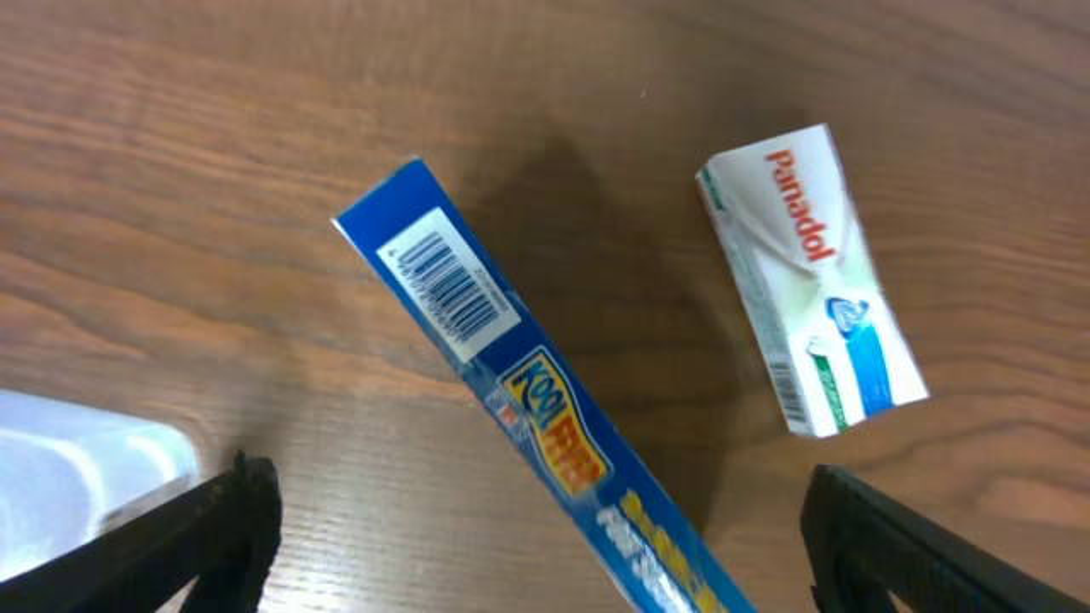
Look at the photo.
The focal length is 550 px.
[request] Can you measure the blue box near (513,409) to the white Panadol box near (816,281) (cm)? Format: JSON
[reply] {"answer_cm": 14.8}
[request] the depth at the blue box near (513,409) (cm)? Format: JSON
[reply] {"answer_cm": 13.0}
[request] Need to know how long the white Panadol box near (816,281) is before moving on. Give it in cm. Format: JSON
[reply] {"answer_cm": 11.8}
